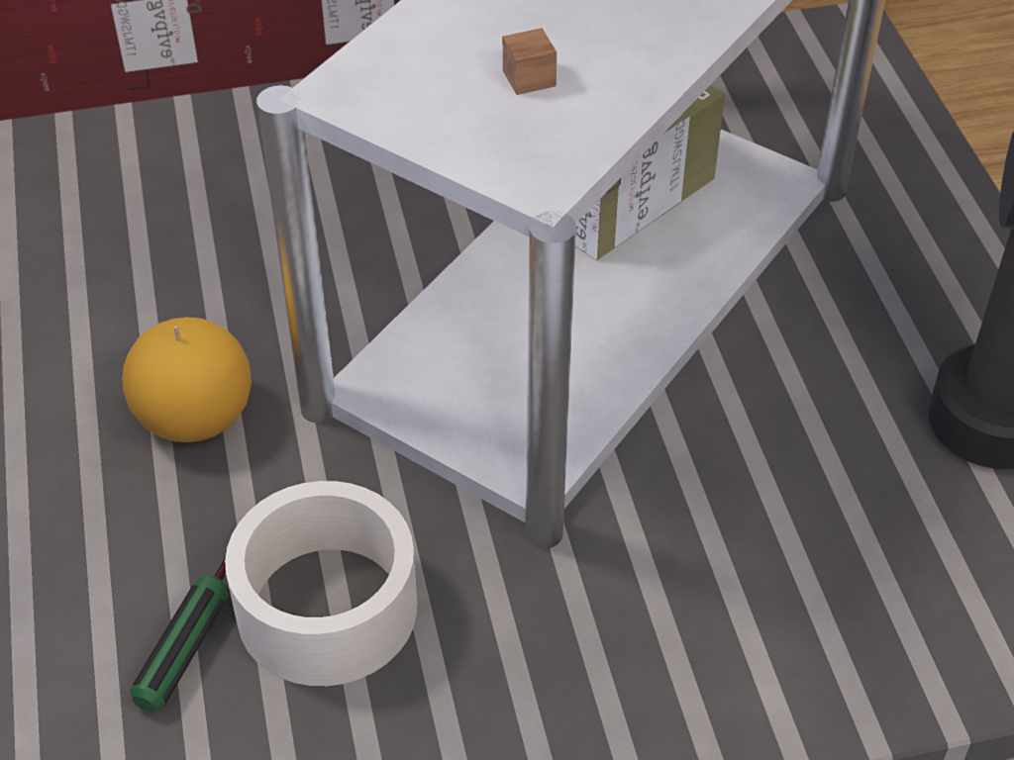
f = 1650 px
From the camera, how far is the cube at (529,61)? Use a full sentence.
The camera is separated from the cube at (529,61) by 78.3 cm.
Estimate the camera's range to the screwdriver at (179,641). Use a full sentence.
Seen from the camera, the screwdriver at (179,641) lies at a depth of 83.4 cm.
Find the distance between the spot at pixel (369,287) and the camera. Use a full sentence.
The spot at pixel (369,287) appears at a camera distance of 103.0 cm.
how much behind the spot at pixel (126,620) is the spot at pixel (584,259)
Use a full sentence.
The spot at pixel (584,259) is more remote from the camera than the spot at pixel (126,620) by 16.3 cm.
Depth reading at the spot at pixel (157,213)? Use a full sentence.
Relative to the camera, the spot at pixel (157,213) sits at a depth of 107.5 cm.
